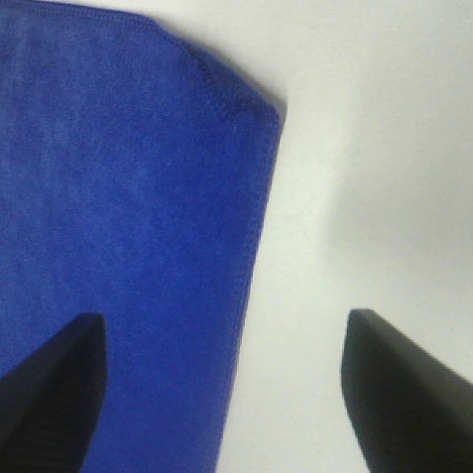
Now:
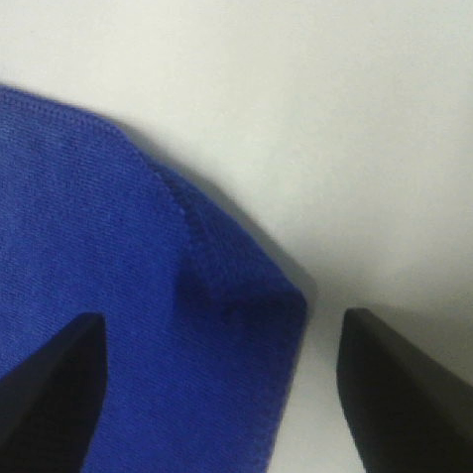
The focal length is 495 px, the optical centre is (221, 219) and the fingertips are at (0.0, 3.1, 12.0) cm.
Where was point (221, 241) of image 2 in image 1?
[222, 78]
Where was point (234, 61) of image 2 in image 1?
out of view
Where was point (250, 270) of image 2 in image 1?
[240, 93]
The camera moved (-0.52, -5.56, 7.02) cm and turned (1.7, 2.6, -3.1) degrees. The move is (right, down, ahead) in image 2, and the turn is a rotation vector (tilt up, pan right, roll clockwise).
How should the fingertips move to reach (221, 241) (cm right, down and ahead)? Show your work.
Match in image 1: (222, 78)
Lens distortion: small
Without the rotation = (222, 78) rotated by (-1.7, -2.6, 3.1) degrees = (207, 93)
Shift in y = 93 − 241 = -148 px
Pixels from centre = 93 − 219 = -126 px
Depth = (focal length × move down − pixels from centre × move ahead) ÷ shift = (495 × (-5.56) − (-126) × 7.02) ÷ (-148) = (-2752.2 − (-884.52)) ÷ (-148) = -1867.68 ÷ (-148) = 12.6 cm
Right of the camera = (x − centre x) × depth ÷ focal length = (221 − 221) × 12.6 ÷ 495 = 0.0 cm
Down from the camera = (y − centre y) × depth ÷ focal length = (241 − 219) × 12.6 ÷ 495 = 0.6 cm
From the fingertips = (right, down, depth) − fingertips = (0.0, 0.6, 12.6) − (0.0, 3.1, 12.0) = (0.0, -2.5, 0.6) cm
Between the fingers? no
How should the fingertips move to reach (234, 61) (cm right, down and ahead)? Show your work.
Match in image 1: out of view, so can't triangulate
Depth ≈ 13.8 cm
Right of the camera = (x − centre x) × depth ÷ focal length = (234 − 221) × 13.8 ÷ 495 = 0.4 cm
Down from the camera = (y − centre y) × depth ÷ focal length = (61 − 219) × 13.8 ÷ 495 = -4.4 cm
From the fingertips = (right, down, depth) − fingertips = (0.4, -4.4, 13.8) − (0.0, 3.1, 12.0) = (0.4, -7.5, 1.8) cm
Between the fingers? no
